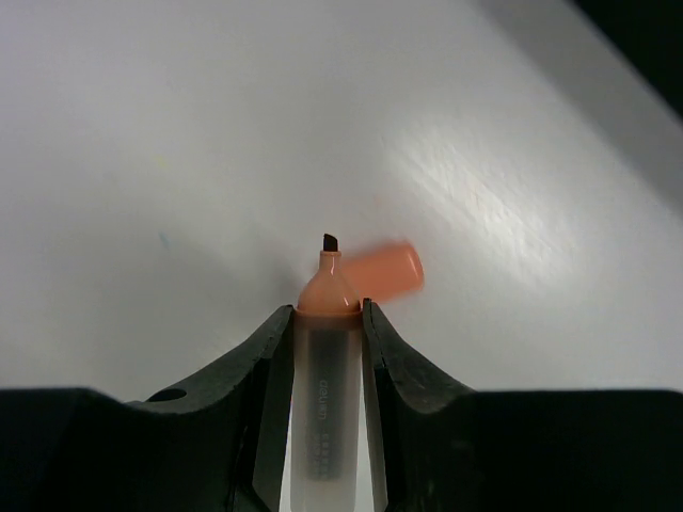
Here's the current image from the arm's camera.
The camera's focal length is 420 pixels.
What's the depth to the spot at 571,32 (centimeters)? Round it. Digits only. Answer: 20
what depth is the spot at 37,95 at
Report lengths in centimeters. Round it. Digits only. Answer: 19
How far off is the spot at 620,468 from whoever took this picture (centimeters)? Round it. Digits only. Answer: 3
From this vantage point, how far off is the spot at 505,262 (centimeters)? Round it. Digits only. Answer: 21
